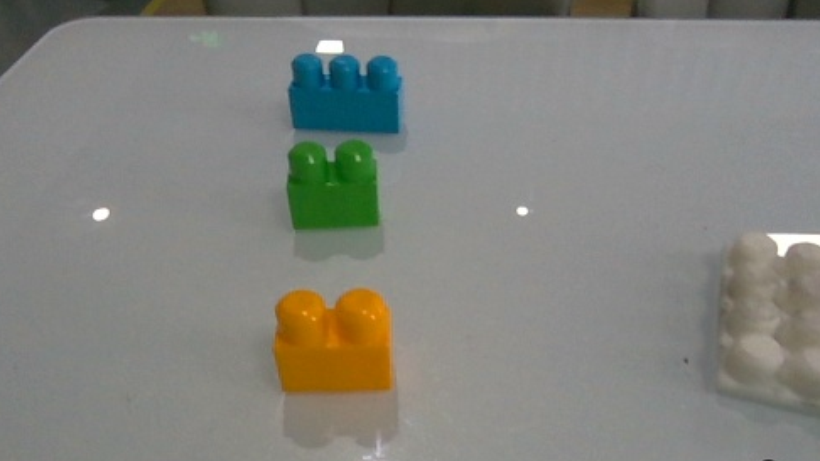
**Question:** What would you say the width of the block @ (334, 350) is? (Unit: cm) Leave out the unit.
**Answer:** 6.2

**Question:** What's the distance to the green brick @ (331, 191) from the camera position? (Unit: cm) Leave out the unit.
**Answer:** 47.0

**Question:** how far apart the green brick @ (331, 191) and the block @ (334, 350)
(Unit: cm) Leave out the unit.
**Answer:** 15.4

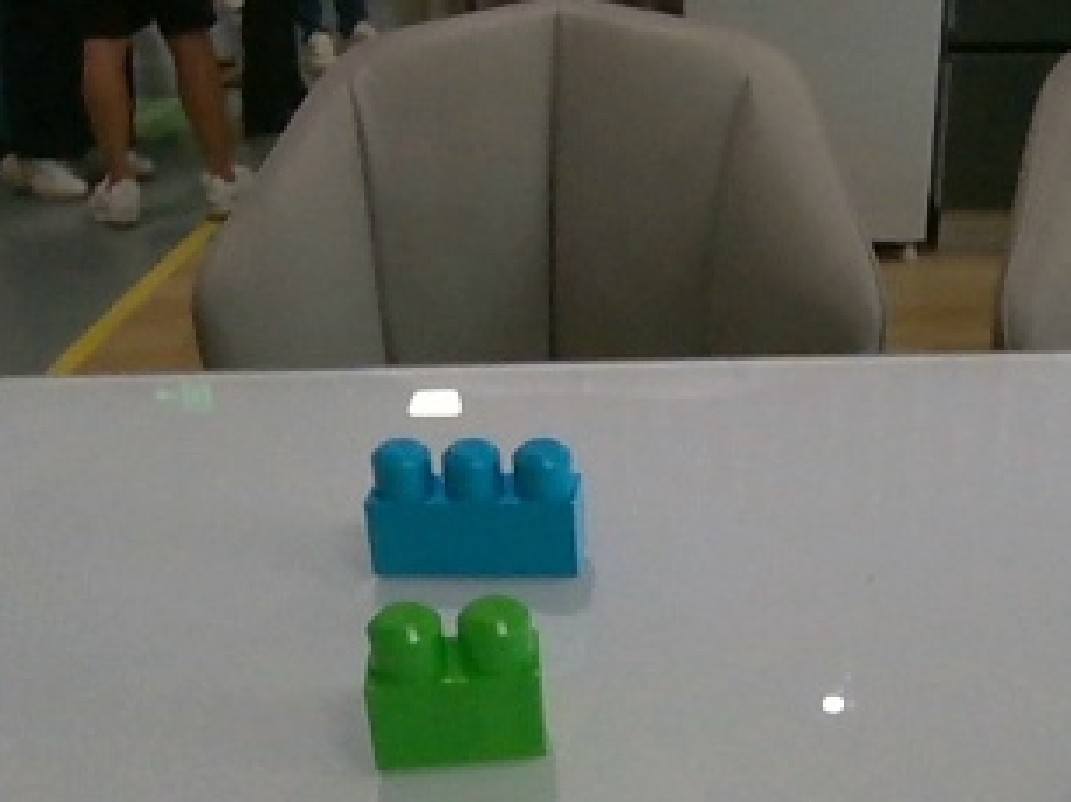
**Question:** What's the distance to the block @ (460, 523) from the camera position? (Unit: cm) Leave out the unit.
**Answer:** 62.3

